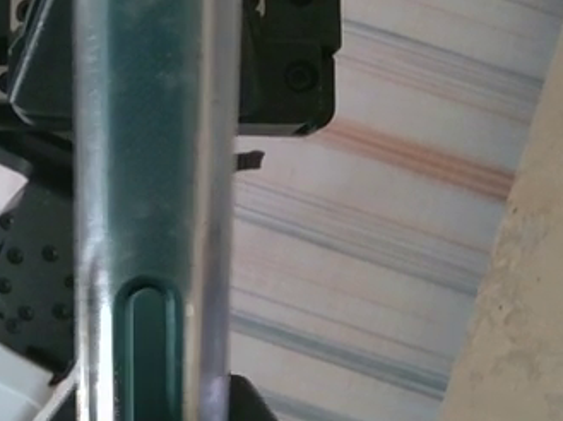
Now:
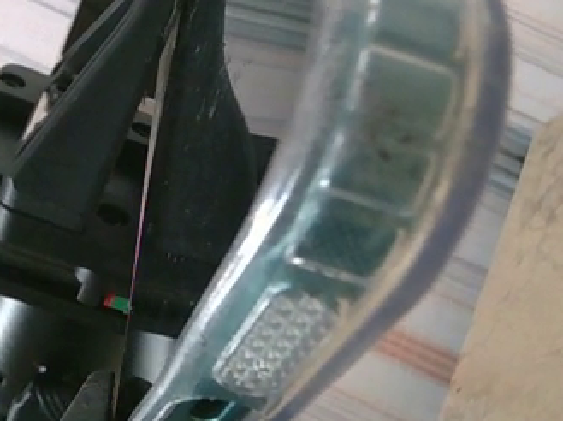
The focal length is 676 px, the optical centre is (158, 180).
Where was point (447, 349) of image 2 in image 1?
[501, 167]
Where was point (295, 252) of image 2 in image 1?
moved
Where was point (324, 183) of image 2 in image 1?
moved
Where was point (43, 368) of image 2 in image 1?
hidden
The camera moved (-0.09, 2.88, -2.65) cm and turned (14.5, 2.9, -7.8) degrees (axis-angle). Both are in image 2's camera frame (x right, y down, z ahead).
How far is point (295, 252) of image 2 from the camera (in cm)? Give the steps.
Same point in image 1: it moved, so can't triangulate
Estimated depth ≈ 4.9 cm
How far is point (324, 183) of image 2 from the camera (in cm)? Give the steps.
Same point in image 1: it moved, so can't triangulate
Estimated depth ≈ 4.6 cm
